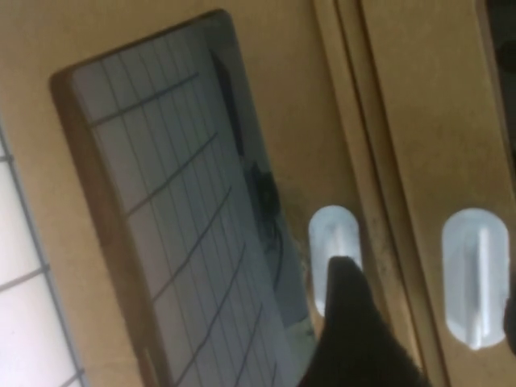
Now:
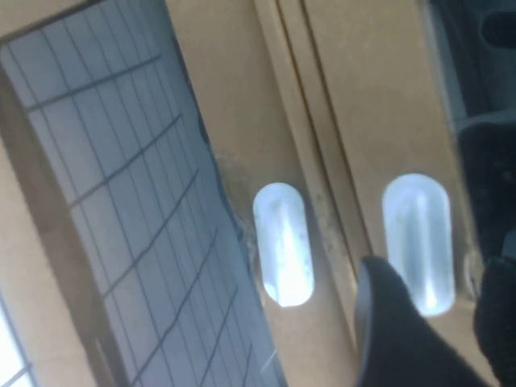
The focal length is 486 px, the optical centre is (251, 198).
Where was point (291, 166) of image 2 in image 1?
[348, 191]
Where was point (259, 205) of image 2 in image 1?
[314, 226]
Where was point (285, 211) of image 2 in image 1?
[340, 233]
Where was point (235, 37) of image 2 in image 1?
[300, 70]
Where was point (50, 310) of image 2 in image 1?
[106, 319]
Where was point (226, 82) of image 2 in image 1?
[289, 111]
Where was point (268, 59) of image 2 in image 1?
[331, 91]
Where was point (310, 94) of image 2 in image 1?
[371, 125]
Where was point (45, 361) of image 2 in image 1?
[97, 368]
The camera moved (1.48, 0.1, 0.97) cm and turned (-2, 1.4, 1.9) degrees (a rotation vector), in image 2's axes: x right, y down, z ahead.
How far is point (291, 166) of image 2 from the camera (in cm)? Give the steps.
In image 1: (348, 191)
Lens distortion: small
Without the rotation = (348, 191) rotated by (2, -1.4, -1.9) degrees = (335, 171)
Shift in x = 335 − 291 = 44 px
Pixels from centre = 335 − 251 = 84 px
Depth = (focal length × move right − pixels from centre × move ahead) / shift = (486 × 1.48 − 84 × 0.97) / 44 = (719.28 − 81.48) / 44 = 637.8 / 44 = 14.5 cm
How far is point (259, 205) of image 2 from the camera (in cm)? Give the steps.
In image 1: (314, 226)
Lens distortion: small
Without the rotation = (314, 226) rotated by (2, -1.4, -1.9) degrees = (302, 207)
Shift in x = 302 − 259 = 43 px
Pixels from centre = 302 − 251 = 51 px
Depth = (focal length × move right − pixels from centre × move ahead) / shift = (486 × 1.48 − 51 × 0.97) / 43 = (719.28 − 49.47) / 43 = 669.81 / 43 = 15.6 cm
